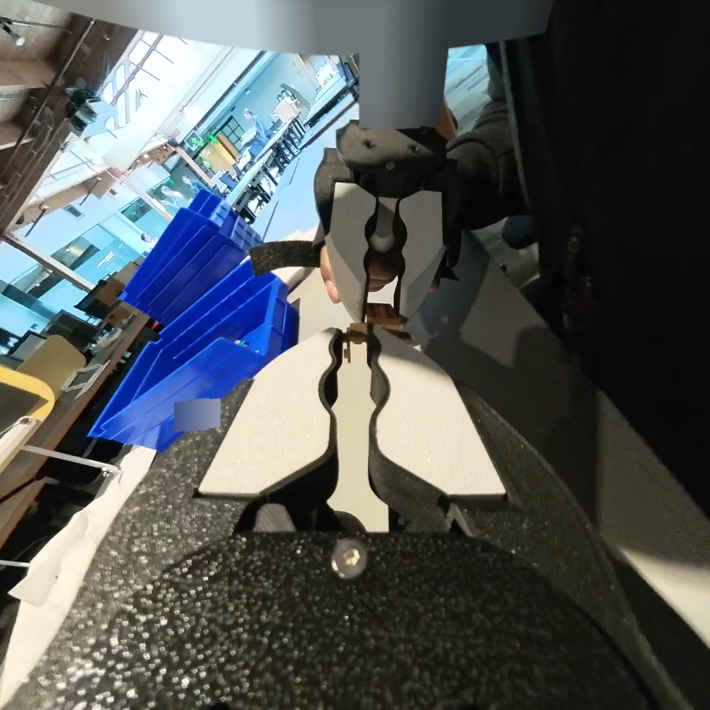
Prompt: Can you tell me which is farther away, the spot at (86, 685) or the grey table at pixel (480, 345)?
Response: grey table at pixel (480, 345)

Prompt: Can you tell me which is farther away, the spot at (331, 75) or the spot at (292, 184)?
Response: spot at (331, 75)

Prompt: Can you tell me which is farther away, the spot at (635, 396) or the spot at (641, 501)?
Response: spot at (635, 396)

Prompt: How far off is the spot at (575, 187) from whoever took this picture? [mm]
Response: 166

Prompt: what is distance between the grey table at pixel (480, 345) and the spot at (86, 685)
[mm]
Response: 258

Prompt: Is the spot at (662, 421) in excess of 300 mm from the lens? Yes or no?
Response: no

